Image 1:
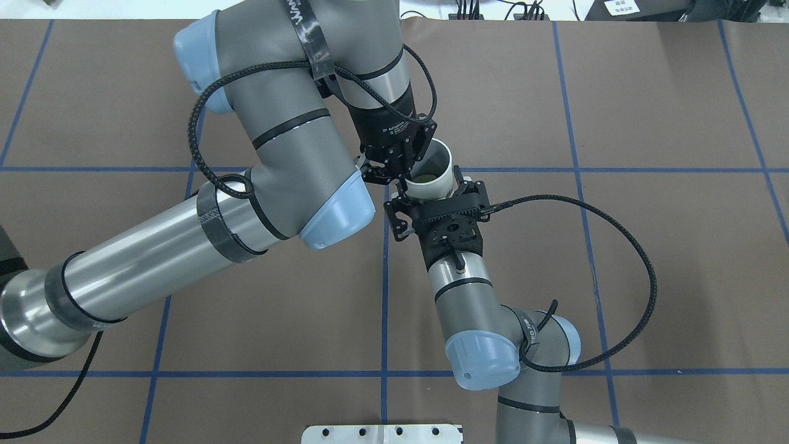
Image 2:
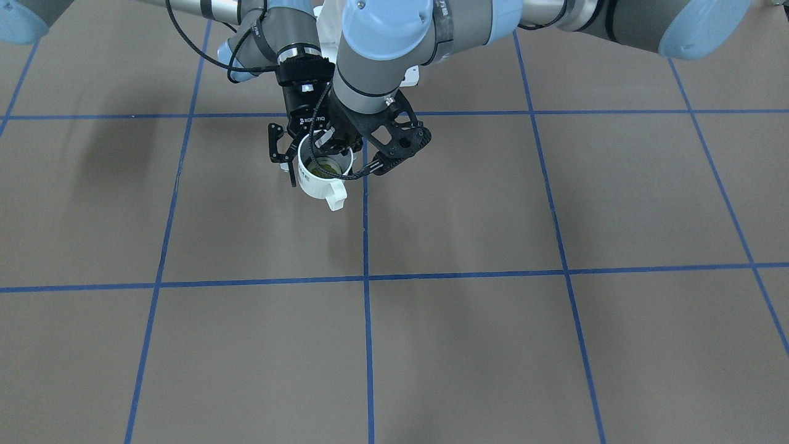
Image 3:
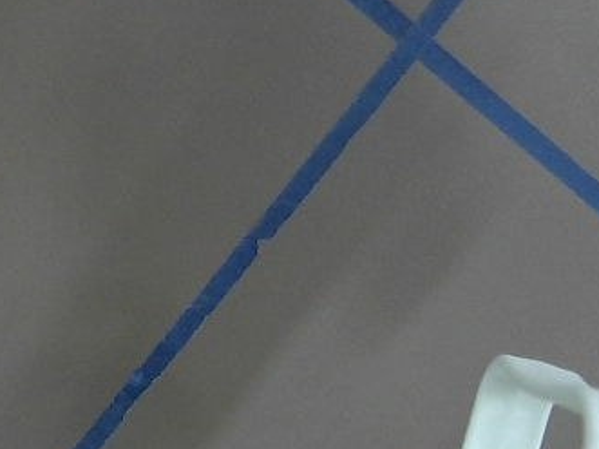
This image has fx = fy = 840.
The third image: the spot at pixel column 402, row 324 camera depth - 36.7 centimetres
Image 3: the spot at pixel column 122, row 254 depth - 35.0 centimetres
